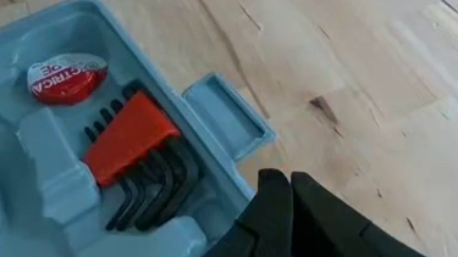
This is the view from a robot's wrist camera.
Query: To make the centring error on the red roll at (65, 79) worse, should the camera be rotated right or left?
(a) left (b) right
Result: b
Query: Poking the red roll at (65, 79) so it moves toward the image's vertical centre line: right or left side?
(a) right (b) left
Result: b
